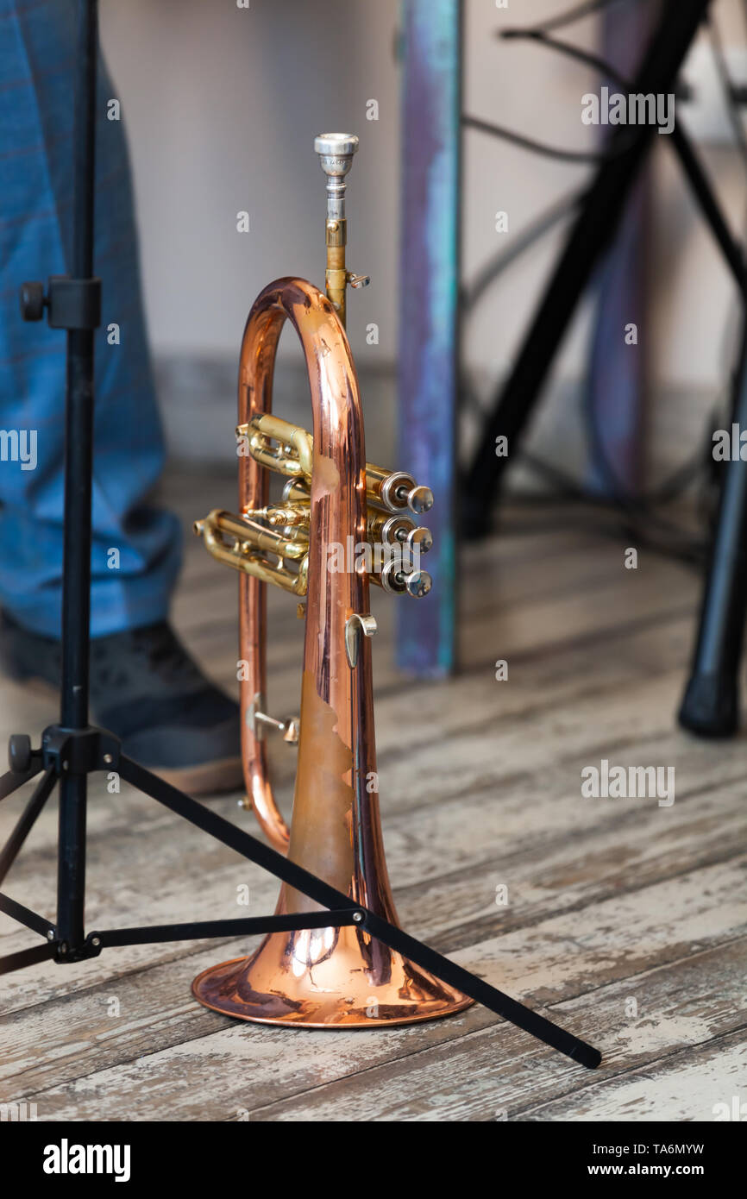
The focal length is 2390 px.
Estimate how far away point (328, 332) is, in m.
1.465
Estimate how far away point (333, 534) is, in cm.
147.8
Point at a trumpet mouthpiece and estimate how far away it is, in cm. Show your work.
Pixel: (335, 168)
Endpoints: (335, 133), (335, 220)
Size in the image = 220 − 133 = 87 px
Actual size ≈ 5.3 cm
Distance = focal length × actual size / size in the image = 2390 × 5.3 / 87 = 145.6 cm
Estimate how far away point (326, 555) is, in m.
1.483
